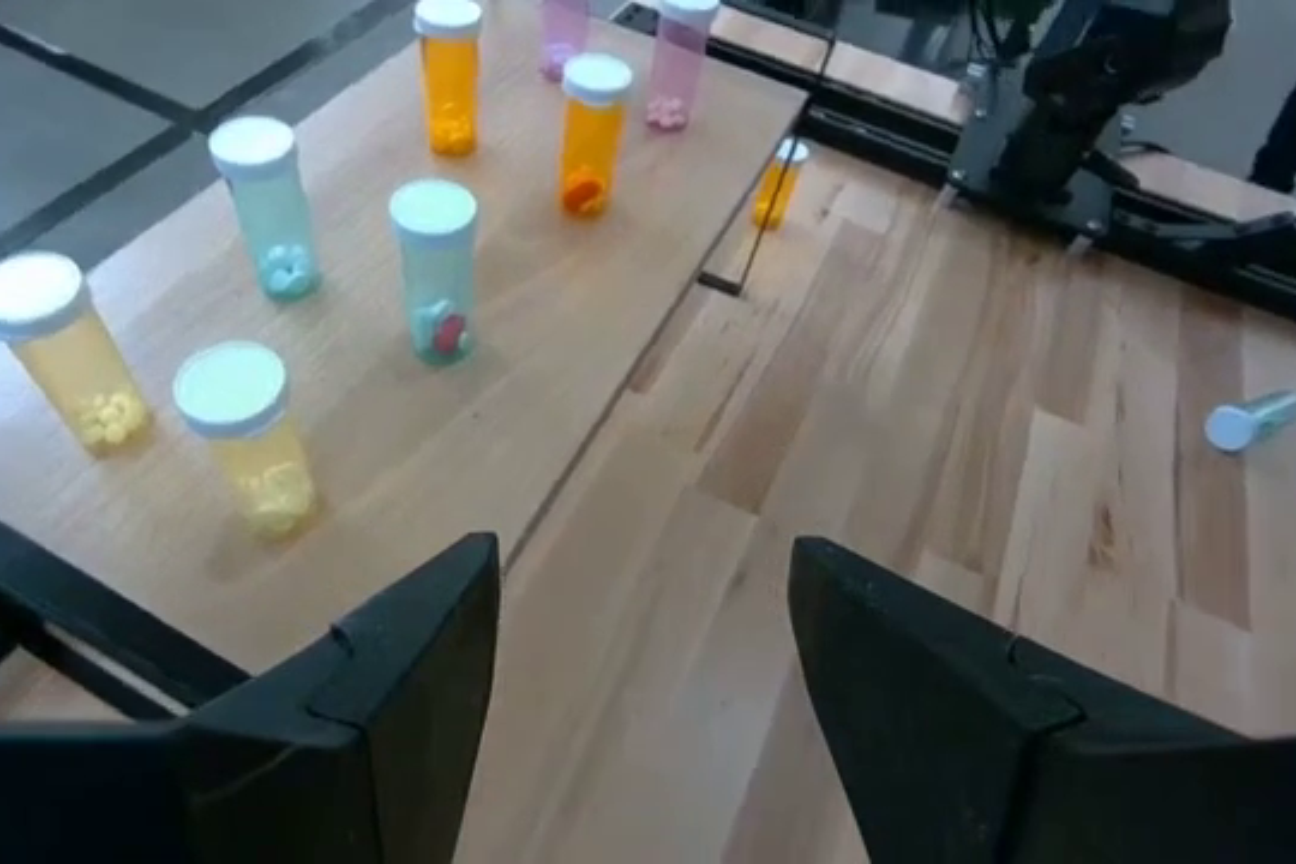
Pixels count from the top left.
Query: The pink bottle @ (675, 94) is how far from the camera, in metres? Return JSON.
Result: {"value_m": 0.37}
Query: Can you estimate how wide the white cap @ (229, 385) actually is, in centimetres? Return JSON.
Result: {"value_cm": 3}
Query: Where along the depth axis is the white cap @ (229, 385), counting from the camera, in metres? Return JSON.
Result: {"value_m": 0.19}
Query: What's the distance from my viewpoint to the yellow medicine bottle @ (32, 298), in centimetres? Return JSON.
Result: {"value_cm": 20}
